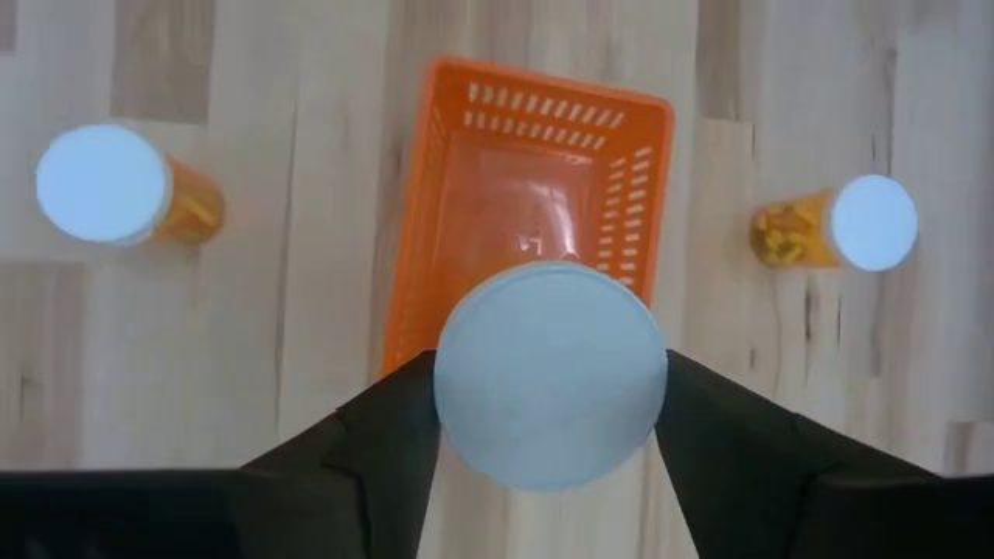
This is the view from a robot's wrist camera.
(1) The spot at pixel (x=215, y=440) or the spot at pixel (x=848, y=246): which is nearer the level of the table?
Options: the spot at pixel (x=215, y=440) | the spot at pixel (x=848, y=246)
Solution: the spot at pixel (x=215, y=440)
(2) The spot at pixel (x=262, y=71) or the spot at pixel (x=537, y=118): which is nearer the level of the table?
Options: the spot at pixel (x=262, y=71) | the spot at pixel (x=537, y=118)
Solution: the spot at pixel (x=262, y=71)
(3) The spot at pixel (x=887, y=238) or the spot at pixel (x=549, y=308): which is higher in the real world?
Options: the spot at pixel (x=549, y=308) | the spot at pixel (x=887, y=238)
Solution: the spot at pixel (x=549, y=308)
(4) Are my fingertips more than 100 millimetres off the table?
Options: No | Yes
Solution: Yes
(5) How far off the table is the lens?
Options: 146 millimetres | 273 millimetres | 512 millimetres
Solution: 273 millimetres
